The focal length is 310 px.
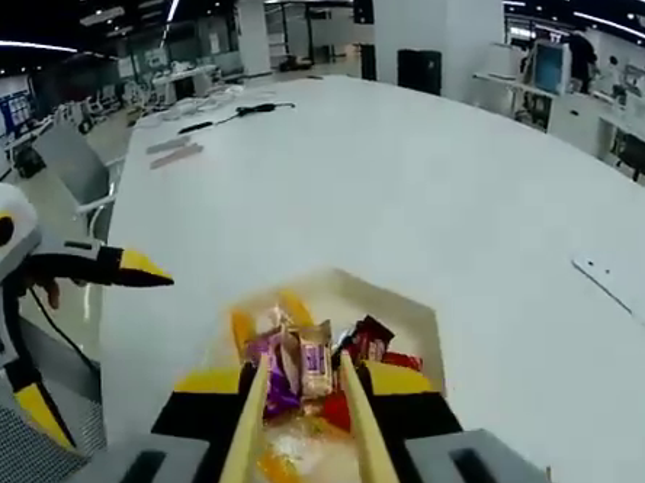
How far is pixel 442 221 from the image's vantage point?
1.392 feet

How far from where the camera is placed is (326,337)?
25.6 cm

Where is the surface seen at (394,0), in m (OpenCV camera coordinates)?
(0.755, -2.399, 2.304)

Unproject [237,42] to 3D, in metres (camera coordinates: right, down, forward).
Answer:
(-1.761, -4.206, 5.308)

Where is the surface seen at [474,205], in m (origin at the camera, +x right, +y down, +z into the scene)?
(0.248, -0.057, 0.454)

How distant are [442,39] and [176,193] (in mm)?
2707

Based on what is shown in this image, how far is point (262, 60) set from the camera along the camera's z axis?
555.4 centimetres

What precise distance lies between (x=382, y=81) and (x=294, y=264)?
10.561 ft

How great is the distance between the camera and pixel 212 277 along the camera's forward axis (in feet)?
1.170

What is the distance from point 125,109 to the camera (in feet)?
16.168

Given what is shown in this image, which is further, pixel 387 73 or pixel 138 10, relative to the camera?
pixel 138 10

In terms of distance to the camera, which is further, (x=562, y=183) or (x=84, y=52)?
(x=84, y=52)

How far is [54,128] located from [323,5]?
621.0cm

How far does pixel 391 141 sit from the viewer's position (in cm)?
69.1

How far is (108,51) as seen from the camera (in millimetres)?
4356

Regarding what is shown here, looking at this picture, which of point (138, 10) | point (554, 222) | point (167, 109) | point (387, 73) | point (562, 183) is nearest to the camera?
point (554, 222)

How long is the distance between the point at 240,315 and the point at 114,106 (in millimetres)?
6984

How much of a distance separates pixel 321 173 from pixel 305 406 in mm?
438

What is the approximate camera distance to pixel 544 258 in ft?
1.121

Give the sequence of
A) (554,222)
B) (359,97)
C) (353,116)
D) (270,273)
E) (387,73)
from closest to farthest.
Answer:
(270,273), (554,222), (353,116), (359,97), (387,73)

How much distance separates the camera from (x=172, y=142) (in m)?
0.822

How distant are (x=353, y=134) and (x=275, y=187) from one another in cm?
31.8

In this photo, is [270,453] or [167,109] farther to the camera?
[167,109]
